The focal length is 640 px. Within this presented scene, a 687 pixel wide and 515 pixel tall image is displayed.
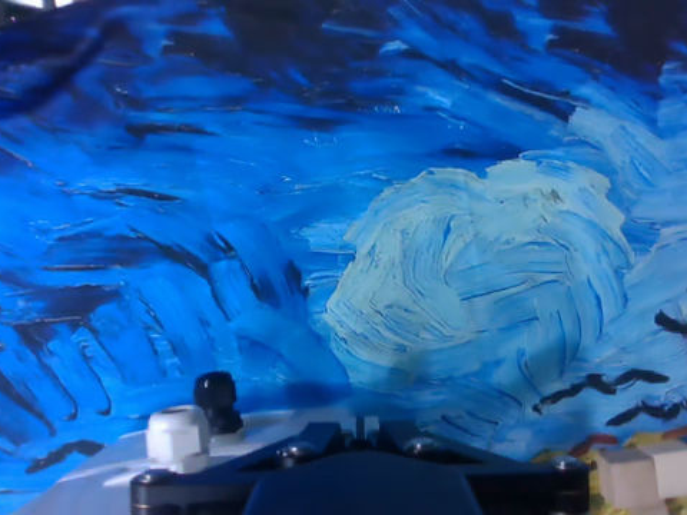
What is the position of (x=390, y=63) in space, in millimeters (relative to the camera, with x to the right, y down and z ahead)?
(33, -139, 461)

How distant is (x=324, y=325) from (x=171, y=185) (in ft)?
0.479

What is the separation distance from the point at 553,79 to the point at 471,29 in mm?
69

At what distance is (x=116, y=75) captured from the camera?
1.517ft

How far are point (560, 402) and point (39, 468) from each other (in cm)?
36.5

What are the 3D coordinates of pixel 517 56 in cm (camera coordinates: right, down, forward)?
(12.5, -14.5, 46.0)

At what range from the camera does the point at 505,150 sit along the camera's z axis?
457 mm

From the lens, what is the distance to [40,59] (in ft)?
1.513

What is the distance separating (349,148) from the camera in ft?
1.508

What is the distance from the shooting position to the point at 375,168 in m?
0.459

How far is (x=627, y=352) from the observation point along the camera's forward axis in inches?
17.82

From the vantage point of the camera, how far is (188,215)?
460 mm

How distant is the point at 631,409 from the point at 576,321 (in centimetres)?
7.4

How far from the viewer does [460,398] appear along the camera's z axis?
45.4 cm

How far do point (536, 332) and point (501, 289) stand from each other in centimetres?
3.9

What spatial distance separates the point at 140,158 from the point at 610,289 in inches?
13.59

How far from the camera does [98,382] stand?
0.459 metres

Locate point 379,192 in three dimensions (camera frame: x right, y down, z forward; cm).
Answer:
(2.6, -4.6, 45.8)
